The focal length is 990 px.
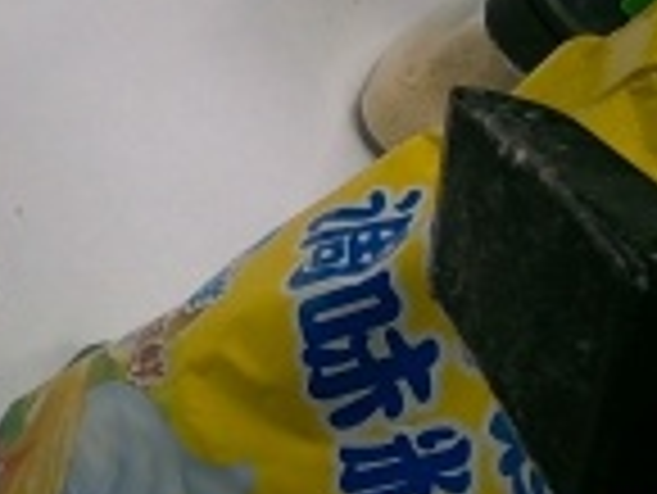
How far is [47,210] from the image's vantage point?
26.9 cm

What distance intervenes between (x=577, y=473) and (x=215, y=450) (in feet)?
0.288

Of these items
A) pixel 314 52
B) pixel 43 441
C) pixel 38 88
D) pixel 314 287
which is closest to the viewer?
pixel 314 287

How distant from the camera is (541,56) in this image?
12.49 inches

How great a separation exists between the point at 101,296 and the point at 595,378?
0.206 m

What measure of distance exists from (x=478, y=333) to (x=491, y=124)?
0.020 m

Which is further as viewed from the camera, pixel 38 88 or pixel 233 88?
pixel 233 88

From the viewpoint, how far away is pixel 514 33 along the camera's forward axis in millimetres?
318

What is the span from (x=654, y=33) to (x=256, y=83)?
21.5cm

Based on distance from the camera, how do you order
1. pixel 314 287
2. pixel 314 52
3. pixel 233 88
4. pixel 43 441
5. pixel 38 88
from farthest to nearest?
pixel 314 52 → pixel 233 88 → pixel 38 88 → pixel 43 441 → pixel 314 287

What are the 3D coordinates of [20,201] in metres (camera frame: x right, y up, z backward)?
(-0.085, 0.012, -0.265)

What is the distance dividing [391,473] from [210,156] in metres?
0.182

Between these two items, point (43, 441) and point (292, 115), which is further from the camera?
point (292, 115)

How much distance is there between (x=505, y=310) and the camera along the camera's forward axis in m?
0.097

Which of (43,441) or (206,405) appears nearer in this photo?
(206,405)

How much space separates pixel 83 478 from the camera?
176mm

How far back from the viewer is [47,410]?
195 millimetres

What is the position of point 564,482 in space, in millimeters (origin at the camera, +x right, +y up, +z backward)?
(18, -19, -87)

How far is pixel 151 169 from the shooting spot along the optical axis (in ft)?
0.984

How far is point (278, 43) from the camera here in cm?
36.2

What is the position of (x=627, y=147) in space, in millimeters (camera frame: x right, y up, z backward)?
(38, 14, -139)

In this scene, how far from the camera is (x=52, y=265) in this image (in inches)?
10.37

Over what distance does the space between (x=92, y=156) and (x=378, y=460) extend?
0.164m
